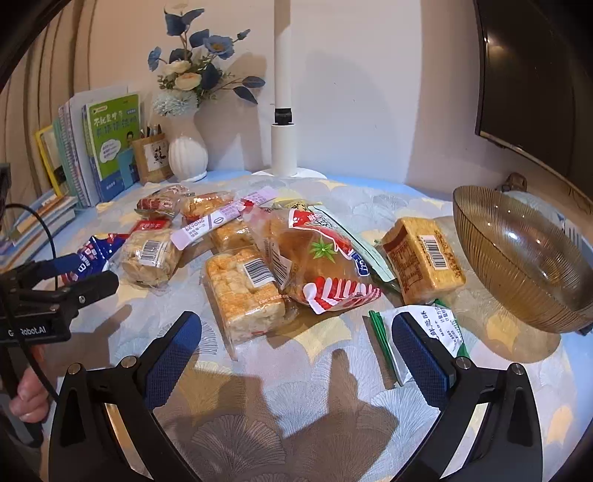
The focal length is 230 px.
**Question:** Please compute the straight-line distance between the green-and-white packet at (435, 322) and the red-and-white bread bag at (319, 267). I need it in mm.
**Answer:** Approx. 106 mm.

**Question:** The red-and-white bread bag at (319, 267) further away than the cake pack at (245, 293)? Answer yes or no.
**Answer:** No.

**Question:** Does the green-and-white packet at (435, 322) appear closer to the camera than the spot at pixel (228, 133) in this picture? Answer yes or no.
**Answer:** Yes.

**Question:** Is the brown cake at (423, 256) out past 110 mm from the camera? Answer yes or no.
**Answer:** Yes.

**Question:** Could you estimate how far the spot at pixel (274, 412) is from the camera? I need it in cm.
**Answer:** Approx. 11 cm.

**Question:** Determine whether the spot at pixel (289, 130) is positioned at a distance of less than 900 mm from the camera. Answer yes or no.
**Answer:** Yes.

